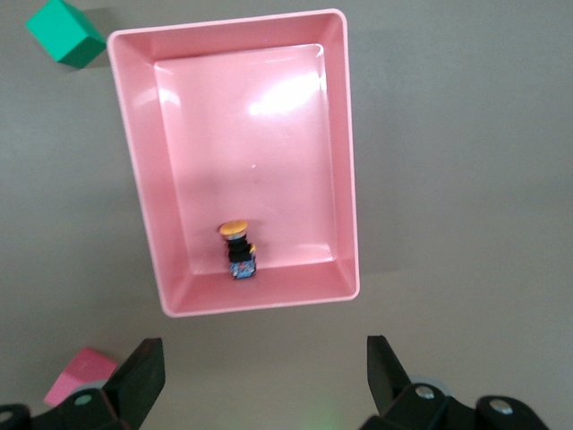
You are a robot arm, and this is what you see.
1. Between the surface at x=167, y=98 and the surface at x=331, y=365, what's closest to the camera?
The surface at x=167, y=98
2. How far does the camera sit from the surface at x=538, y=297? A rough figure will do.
21 inches
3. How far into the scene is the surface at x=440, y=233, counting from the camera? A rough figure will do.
20 inches
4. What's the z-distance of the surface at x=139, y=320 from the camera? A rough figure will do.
21 inches
